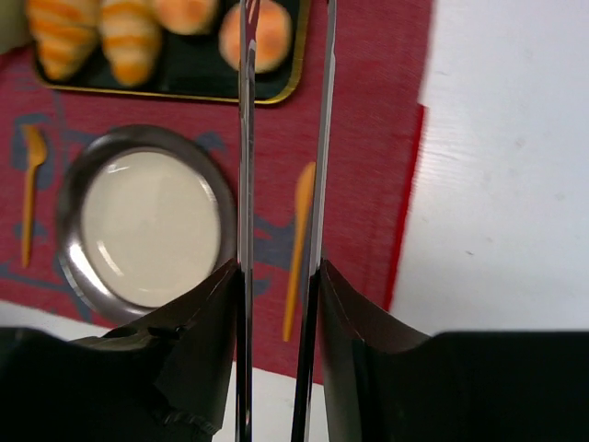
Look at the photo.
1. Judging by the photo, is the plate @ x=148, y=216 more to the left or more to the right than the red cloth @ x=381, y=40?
left
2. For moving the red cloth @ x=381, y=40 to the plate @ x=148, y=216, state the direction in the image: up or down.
down
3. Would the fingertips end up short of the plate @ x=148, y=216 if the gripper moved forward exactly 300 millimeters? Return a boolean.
false
